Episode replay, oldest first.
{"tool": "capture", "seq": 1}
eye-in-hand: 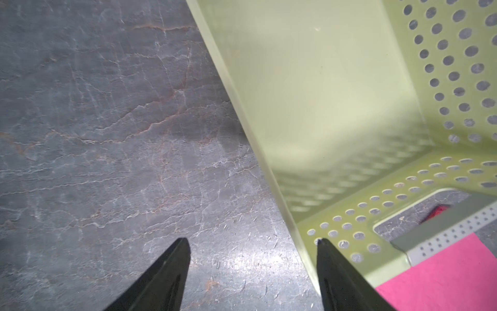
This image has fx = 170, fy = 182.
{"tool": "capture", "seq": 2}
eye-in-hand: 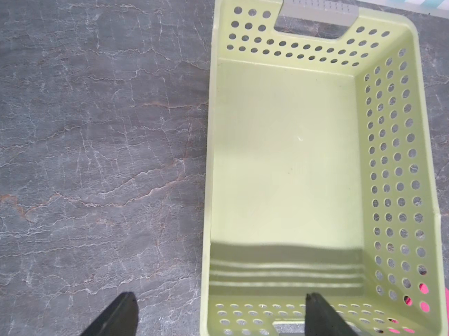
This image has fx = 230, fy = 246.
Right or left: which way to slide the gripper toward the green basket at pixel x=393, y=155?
Right
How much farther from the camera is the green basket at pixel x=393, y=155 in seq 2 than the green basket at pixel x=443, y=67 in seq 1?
8.8 cm
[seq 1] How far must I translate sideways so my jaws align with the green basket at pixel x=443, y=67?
18.4 cm right
